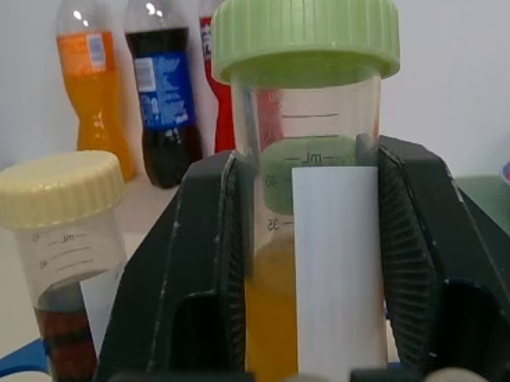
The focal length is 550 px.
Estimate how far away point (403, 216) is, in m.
0.08
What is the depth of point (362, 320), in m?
0.09
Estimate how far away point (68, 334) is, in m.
0.15
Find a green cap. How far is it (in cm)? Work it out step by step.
Pixel: (284, 35)
Edges: (213, 34), (398, 34)
Size in the image = 398 - 213 = 185 px
Actual size: about 3.0 cm
Depth = focal length * actual size / size in the image = 550 * 3.0 / 185 = 8.9 cm
